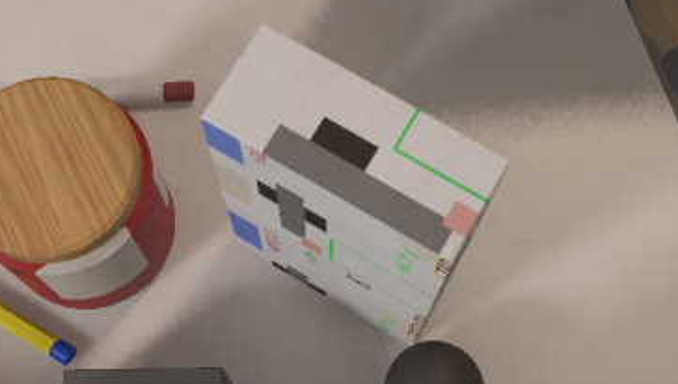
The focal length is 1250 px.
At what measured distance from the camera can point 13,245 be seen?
1.515ft

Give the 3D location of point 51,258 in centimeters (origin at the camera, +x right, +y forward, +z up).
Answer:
(-10.8, 46.5, -2.5)

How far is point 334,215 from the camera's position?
41.1 centimetres

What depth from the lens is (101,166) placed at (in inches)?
18.51

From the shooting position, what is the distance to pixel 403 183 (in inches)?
15.21

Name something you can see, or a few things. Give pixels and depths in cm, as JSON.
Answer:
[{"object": "jar", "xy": [64, 192], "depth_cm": 46.7}]

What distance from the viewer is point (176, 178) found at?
1.895 feet

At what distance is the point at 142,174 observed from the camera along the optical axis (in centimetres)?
48.3

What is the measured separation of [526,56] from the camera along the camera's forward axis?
1.953 ft

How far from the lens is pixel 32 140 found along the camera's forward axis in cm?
47.2
